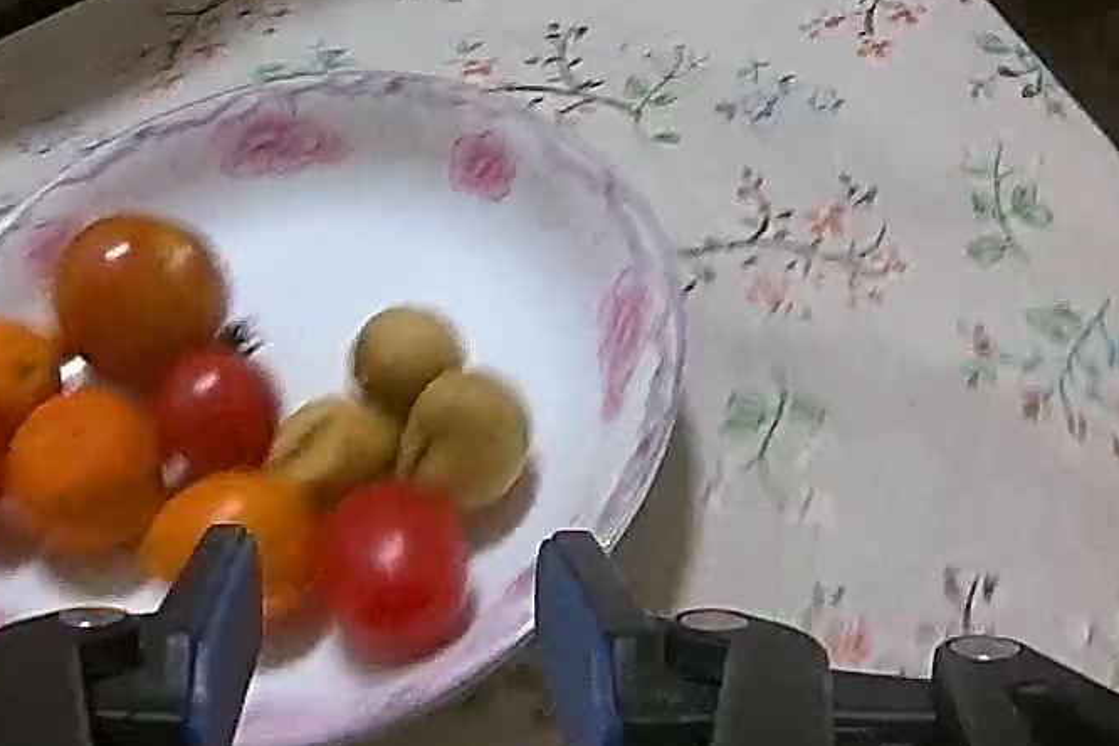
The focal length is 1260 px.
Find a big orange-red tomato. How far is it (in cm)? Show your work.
Pixel: (140, 298)
Edges: (64, 347), (203, 241)
Span in pixels = √((203 − 64)² + (347 − 241)²) = 175 px
Physical span ≈ 4.1 cm
Distance = focal length × physical span / span in pixels = 1260 × 4.1 / 175 = 29.5 cm
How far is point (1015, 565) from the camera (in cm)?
23.0
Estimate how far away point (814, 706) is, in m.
0.082
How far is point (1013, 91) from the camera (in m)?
0.315
